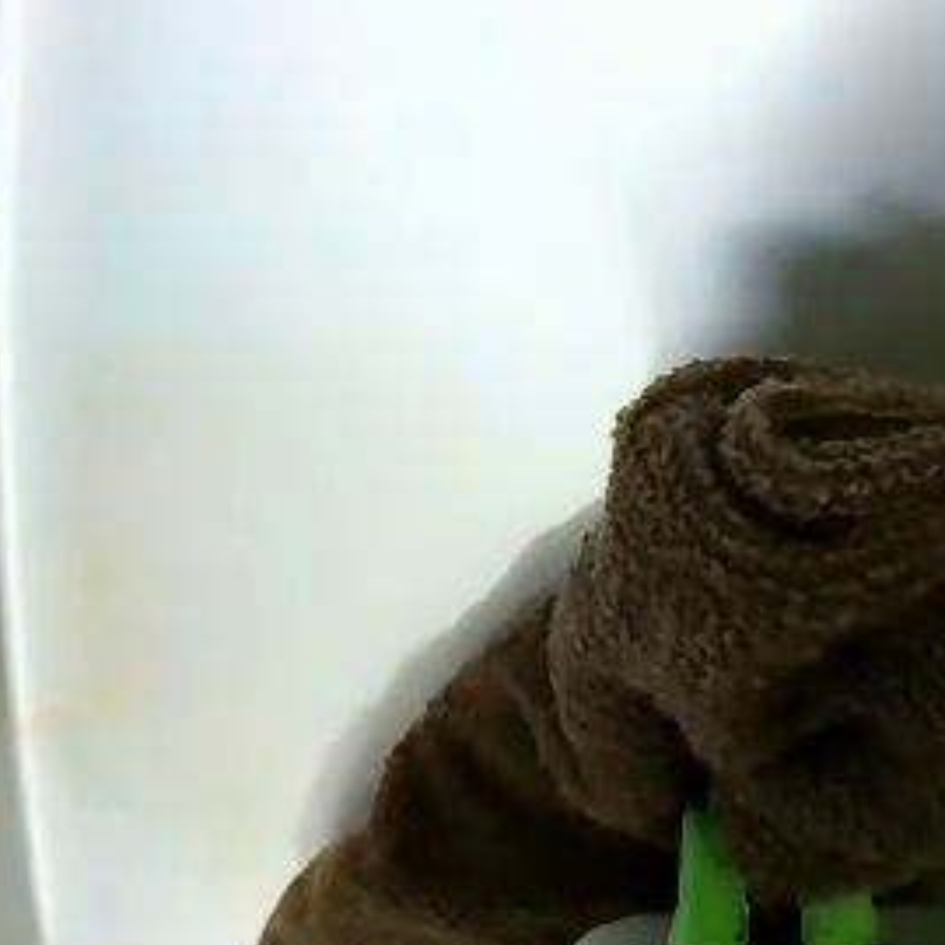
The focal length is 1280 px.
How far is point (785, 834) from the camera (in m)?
0.11
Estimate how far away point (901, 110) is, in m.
0.12
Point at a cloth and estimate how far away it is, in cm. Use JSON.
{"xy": [887, 614], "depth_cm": 10.7}
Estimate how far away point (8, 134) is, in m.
0.14
